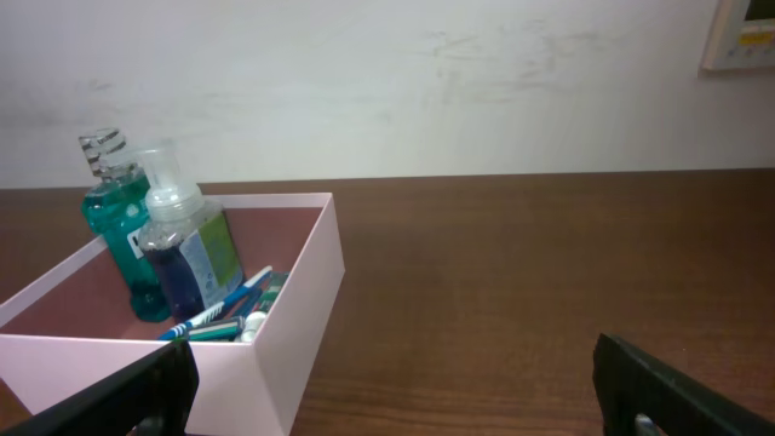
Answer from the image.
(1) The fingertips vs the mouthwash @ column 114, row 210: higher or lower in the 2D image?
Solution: The fingertips are lower in the 2D image.
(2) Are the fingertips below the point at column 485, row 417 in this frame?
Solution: No.
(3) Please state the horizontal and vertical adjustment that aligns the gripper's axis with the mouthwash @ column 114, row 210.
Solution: The gripper should go 22.1 cm left and 5.6 cm down.
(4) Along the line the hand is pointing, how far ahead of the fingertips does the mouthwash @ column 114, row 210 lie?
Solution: The mouthwash @ column 114, row 210: 21.8 cm.
